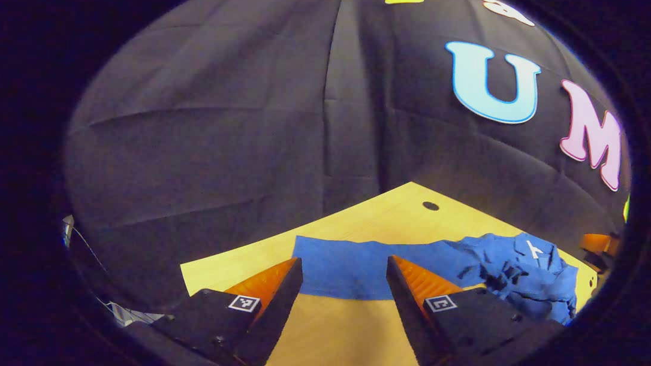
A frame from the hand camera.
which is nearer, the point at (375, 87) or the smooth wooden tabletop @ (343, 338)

the smooth wooden tabletop @ (343, 338)

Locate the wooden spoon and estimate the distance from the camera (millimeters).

The camera can't see the wooden spoon from here.

